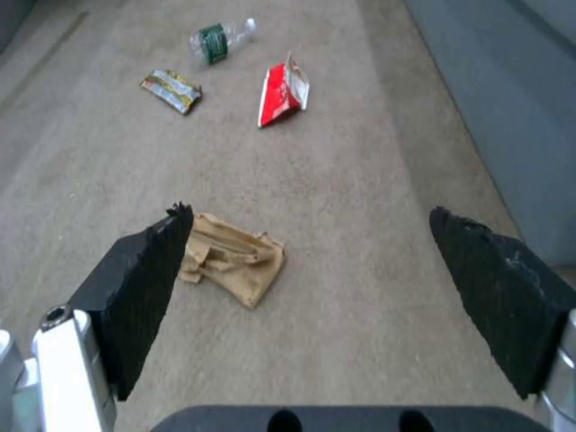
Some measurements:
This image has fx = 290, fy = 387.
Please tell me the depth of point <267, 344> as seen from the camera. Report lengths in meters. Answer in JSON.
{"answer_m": 0.362}
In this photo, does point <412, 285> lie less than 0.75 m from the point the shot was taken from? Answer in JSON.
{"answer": true}
